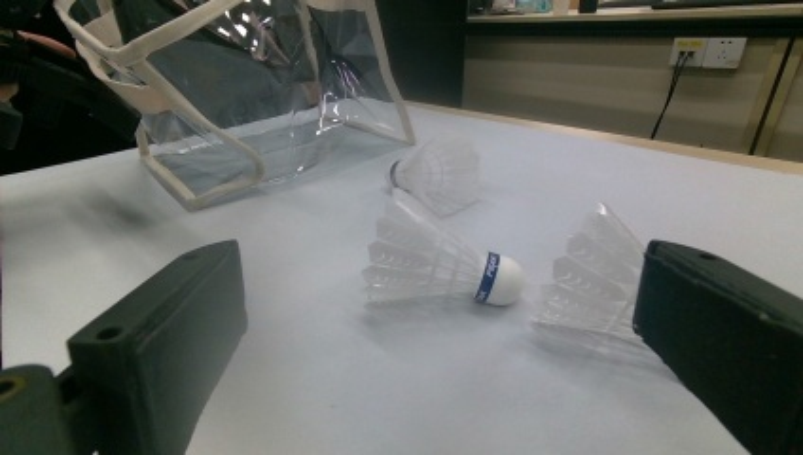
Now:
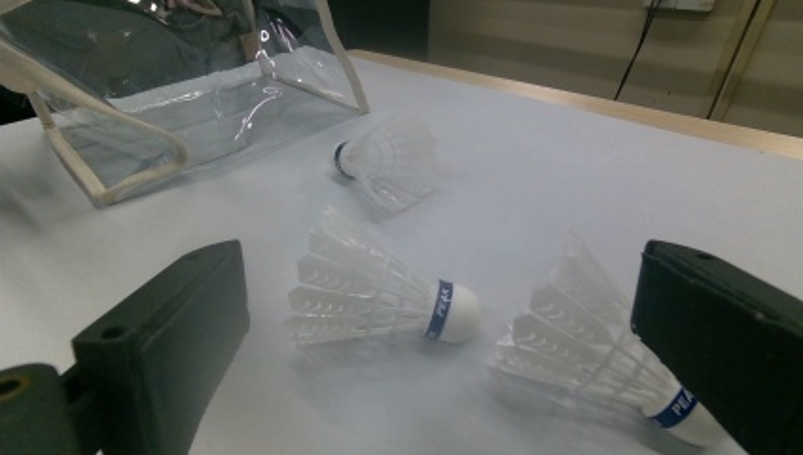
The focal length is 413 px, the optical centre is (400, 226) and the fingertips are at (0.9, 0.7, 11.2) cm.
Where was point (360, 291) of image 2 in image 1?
[419, 267]
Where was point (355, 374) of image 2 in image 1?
[415, 327]
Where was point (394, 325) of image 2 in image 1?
[448, 290]
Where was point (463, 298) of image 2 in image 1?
[508, 267]
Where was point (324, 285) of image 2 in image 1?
[390, 264]
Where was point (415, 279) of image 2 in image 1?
[466, 255]
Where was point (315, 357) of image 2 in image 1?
[382, 315]
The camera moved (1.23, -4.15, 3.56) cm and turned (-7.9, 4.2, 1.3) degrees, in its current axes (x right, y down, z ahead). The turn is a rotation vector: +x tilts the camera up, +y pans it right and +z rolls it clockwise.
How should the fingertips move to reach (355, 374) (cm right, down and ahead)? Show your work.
Match in image 1: (415, 327)
Lens distortion: small
Corrected for the turn = (415, 327) rotated by (7.9, -4.2, -1.3) degrees = (386, 268)
Parallax in y = 268 − 374 = -106 px
Pixels from centre = 268 − 226 = 42 px
Depth = (focal length × move down − pixels from centre × move ahead) / parallax = (413 × (-4.15) − 42 × 3.56) / (-106) = (-1713.95 − 149.52) / (-106) = -1863.47 / (-106) = 17.6 cm
Right of the camera = (x − centre x) × depth / focal length = (355 − 400) × 17.6 / 413 = -1.9 cm
Down from the camera = (y − centre y) × depth / focal length = (374 − 226) × 17.6 / 413 = 6.3 cm
Offset = (right, down, depth) − fingertips = (-1.9, 6.3, 17.6) − (0.9, 0.7, 11.2) = (-2.8, 5.6, 6.4) cm
Between the fingers? no
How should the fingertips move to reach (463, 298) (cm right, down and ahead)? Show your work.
Match in image 1: (508, 267)
Lens distortion: small
Corrected for the turn = (508, 267) rotated by (7.9, -4.2, -1.3) degrees = (476, 208)
Parallax in y = 208 − 298 = -90 px
Pixels from centre = 208 − 226 = -18 px
Depth = (focal length × move down − pixels from centre × move ahead) / parallax = (413 × (-4.15) − (-18) × 3.56) / (-90) = (-1713.95 − (-64.08)) / (-90) = -1649.87 / (-90) = 18.3 cm
Right of the camera = (x − centre x) × depth / focal length = (463 − 400) × 18.3 / 413 = 2.8 cm
Down from the camera = (y − centre y) × depth / focal length = (298 − 226) × 18.3 / 413 = 3.2 cm
Offset = (right, down, depth) − fingertips = (2.8, 3.2, 18.3) − (0.9, 0.7, 11.2) = (1.9, 2.5, 7.1) cm
Between the fingers? no
